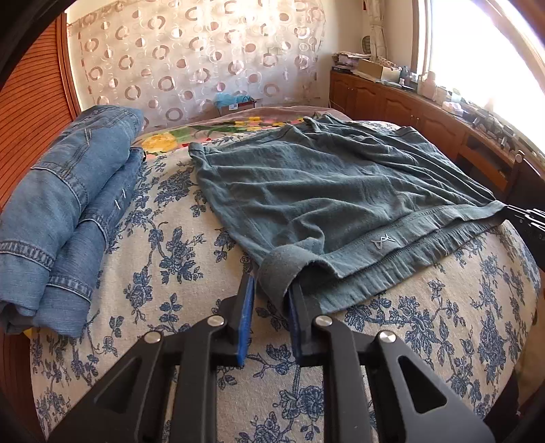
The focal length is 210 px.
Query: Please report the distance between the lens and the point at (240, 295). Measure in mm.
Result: ~92 mm
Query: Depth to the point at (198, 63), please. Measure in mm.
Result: ~1328 mm
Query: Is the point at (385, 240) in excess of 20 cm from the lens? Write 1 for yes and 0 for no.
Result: 0
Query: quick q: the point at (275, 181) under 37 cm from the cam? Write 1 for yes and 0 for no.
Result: 1
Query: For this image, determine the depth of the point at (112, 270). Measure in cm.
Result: ~15.3 cm
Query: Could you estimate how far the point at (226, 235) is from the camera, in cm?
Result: ~17.9 cm
